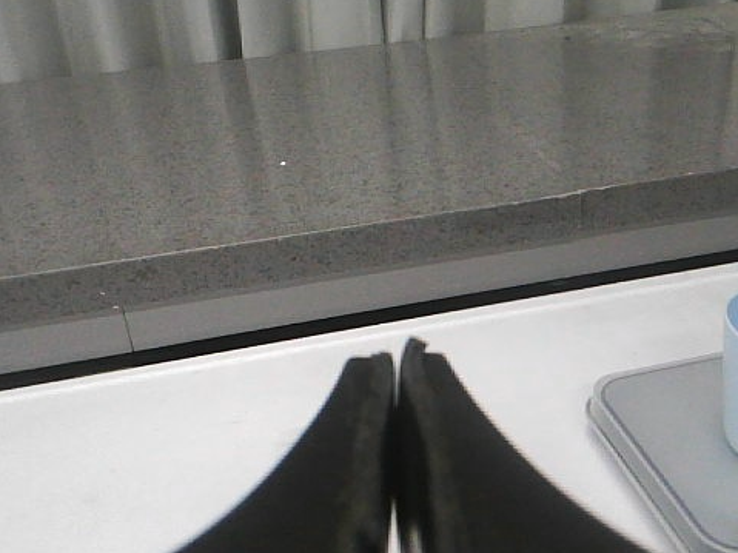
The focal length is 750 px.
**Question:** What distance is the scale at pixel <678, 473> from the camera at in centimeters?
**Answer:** 42.1 centimetres.

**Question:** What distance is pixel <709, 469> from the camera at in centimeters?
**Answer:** 42.1 centimetres.

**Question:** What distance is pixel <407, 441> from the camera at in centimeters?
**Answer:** 10.4 centimetres.

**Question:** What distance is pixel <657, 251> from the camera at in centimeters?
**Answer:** 66.3 centimetres.

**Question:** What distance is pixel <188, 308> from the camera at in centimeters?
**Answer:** 60.1 centimetres.

